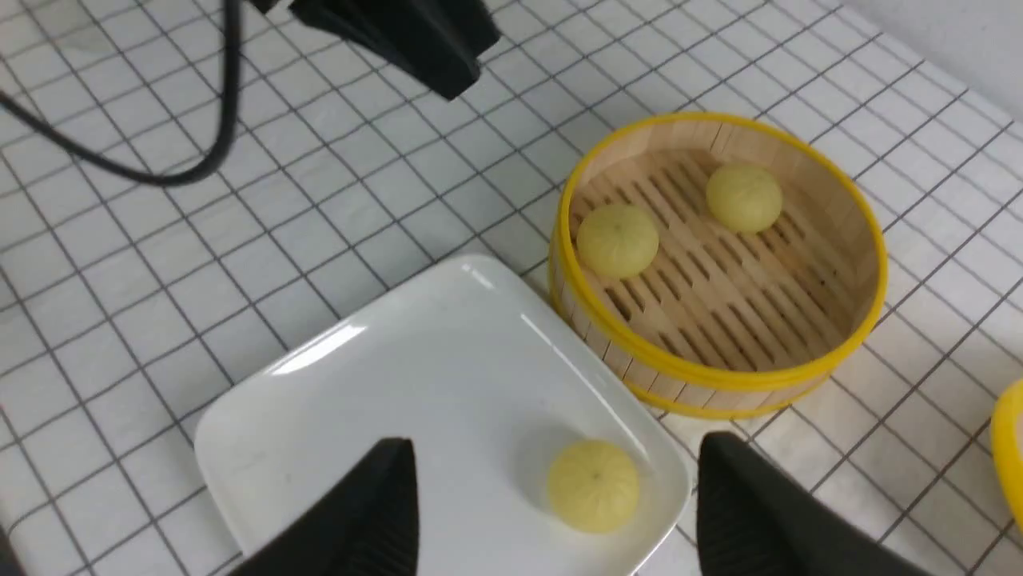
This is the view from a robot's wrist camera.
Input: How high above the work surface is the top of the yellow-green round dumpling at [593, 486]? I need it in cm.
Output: Approx. 4.4 centimetres
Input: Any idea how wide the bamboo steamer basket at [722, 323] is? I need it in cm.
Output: Approx. 22.3 centimetres
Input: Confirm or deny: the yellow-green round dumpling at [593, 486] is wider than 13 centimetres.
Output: No
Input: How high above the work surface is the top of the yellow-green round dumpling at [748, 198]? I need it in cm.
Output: Approx. 6.1 centimetres
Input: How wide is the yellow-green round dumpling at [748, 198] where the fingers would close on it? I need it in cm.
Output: Approx. 5.4 centimetres
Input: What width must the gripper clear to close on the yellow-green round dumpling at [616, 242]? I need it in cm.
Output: Approx. 5.7 centimetres
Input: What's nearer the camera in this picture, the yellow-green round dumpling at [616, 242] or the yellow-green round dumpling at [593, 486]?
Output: The yellow-green round dumpling at [593, 486]
